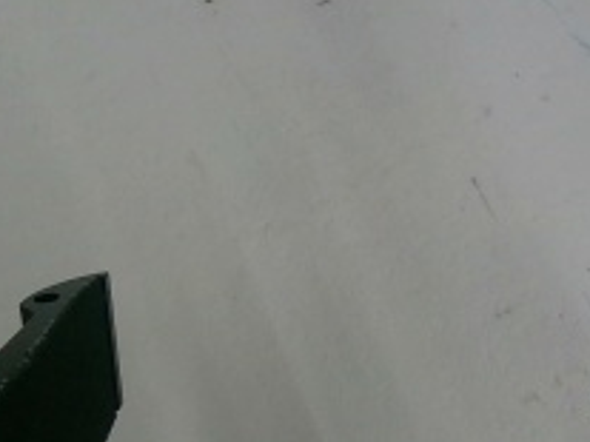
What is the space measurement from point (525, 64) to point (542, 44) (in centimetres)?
1.1

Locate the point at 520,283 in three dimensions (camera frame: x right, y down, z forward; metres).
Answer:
(0.072, 0.020, 0.199)

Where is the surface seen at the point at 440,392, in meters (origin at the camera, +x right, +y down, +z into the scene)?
(0.044, 0.052, 0.185)

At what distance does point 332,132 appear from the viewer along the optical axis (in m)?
0.213

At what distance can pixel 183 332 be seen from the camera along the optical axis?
18.7 cm

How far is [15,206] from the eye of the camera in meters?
0.198

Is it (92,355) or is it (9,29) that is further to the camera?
(9,29)

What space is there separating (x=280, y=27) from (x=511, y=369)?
140mm

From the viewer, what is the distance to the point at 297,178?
20.7 centimetres

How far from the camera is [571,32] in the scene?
23.2 cm

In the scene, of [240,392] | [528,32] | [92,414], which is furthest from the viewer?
[528,32]

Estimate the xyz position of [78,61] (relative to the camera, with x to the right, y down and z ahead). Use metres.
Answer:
(-0.075, -0.055, 0.217)

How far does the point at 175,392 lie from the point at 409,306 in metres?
0.076

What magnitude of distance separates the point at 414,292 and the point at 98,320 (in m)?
0.117

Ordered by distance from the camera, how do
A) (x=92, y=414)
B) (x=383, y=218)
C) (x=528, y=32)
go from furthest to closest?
1. (x=528, y=32)
2. (x=383, y=218)
3. (x=92, y=414)

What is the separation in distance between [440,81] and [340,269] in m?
0.078

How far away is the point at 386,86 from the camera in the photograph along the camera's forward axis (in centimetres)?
22.0

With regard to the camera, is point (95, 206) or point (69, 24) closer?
point (95, 206)

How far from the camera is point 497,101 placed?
0.221m

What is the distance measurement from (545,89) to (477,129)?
0.102 feet

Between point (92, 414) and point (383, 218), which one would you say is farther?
point (383, 218)

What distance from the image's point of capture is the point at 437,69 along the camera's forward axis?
0.224 meters

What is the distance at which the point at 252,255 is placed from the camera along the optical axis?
197mm
